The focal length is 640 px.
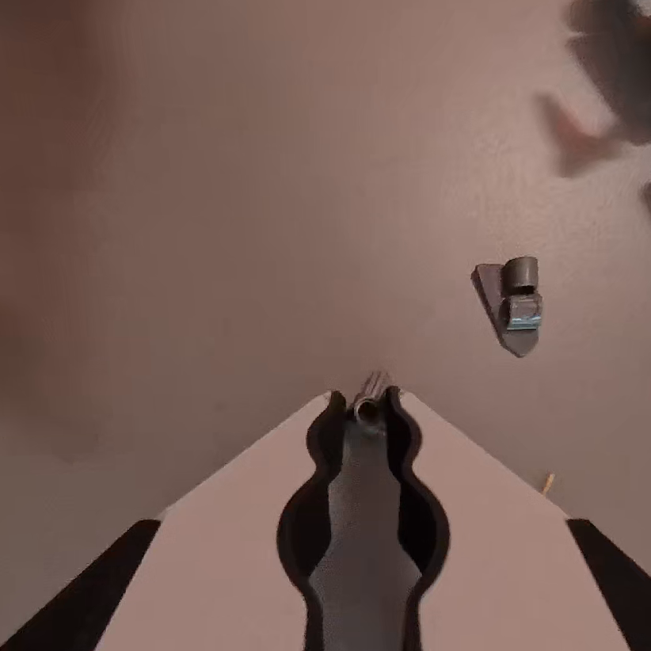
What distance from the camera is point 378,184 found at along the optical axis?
16.7cm

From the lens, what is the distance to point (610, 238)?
0.162 m

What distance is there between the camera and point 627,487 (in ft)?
0.488

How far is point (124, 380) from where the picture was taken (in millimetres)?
158

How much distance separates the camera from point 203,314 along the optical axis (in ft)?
0.528

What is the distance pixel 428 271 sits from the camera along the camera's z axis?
0.162 metres

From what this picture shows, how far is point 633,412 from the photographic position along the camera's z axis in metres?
0.153
